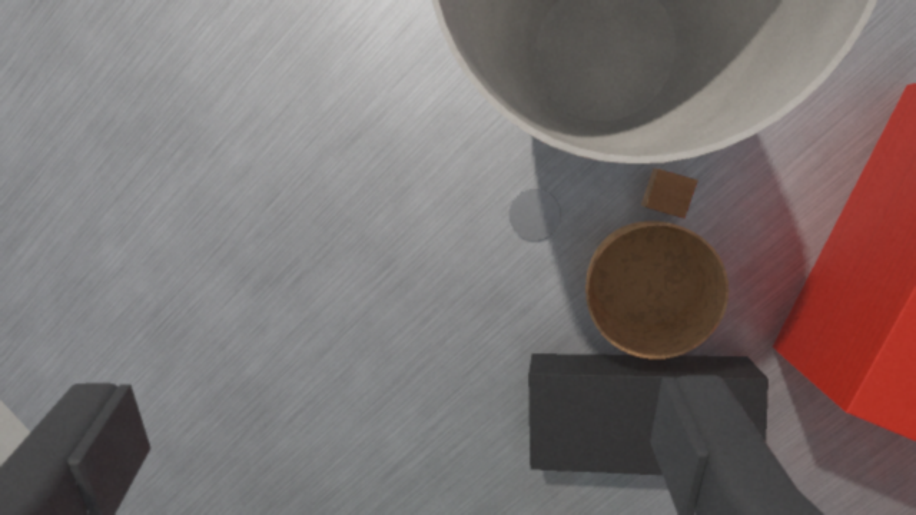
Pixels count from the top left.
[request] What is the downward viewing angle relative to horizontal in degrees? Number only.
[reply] 78
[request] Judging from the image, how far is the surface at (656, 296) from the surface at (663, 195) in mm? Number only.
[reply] 50
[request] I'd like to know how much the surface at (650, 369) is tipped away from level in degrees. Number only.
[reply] 89
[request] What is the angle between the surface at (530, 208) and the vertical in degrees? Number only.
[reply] 90
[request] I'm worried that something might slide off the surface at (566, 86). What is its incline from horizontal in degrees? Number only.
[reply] 0
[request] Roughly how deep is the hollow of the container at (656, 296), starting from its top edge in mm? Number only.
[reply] 38
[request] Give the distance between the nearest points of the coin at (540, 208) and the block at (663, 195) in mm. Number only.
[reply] 36
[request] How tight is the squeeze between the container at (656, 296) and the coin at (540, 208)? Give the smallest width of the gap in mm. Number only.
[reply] 21
